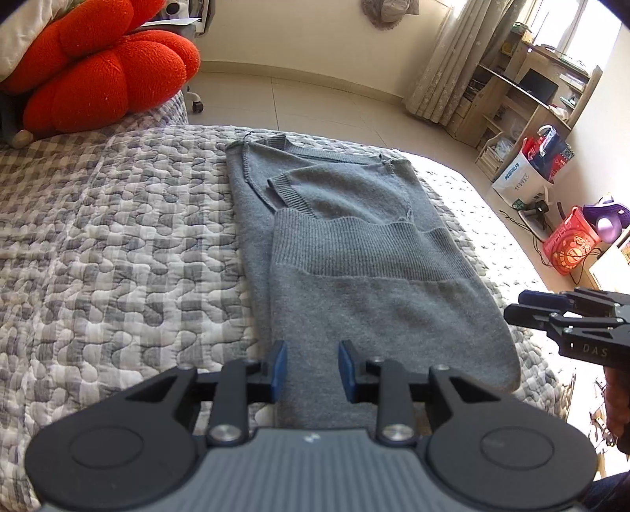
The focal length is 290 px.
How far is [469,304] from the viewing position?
0.806ft

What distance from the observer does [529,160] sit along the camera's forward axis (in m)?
1.290

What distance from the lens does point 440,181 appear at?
17.73 inches

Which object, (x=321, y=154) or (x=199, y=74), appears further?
(x=199, y=74)

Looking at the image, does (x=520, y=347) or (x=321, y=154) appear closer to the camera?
(x=520, y=347)

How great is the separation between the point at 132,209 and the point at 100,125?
23.0 cm

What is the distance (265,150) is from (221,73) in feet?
6.390

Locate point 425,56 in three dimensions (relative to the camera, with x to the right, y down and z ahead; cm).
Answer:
(91.6, -175.8, 172.3)

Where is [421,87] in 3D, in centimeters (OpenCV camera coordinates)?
(83.4, -142.7, 176.4)

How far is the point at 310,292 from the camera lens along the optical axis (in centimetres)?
21.0

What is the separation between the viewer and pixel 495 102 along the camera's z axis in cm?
171.8

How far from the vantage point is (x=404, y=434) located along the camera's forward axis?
0.058 m

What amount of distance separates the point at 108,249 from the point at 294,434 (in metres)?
0.240

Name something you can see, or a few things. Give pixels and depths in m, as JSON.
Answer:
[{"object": "grey knitted sweater", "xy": [365, 284], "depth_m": 0.225}, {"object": "grey checked quilt", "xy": [117, 244], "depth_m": 0.219}]

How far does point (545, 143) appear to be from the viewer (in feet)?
3.808

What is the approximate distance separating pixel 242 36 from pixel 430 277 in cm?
218.7

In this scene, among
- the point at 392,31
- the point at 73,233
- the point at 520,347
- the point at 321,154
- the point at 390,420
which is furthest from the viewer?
the point at 392,31

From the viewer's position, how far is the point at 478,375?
0.207 m
